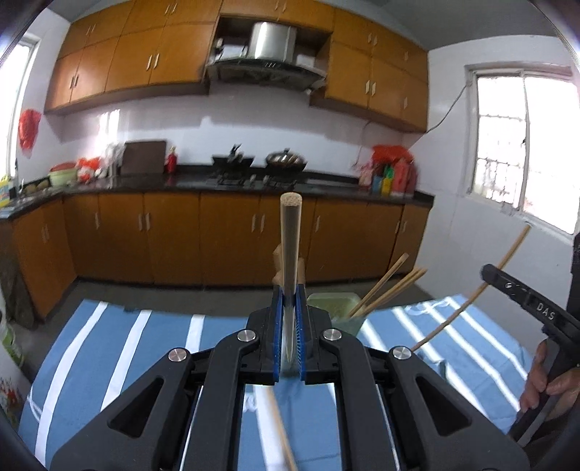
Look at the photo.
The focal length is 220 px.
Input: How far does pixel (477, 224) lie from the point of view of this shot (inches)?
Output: approx. 50.8 in
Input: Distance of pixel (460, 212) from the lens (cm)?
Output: approx. 145.4 cm
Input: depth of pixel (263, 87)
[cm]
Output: approx. 160.8 cm
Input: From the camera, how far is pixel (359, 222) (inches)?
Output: approx. 64.3 in
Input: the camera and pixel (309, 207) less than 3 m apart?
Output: yep
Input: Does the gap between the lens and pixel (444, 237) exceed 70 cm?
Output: yep
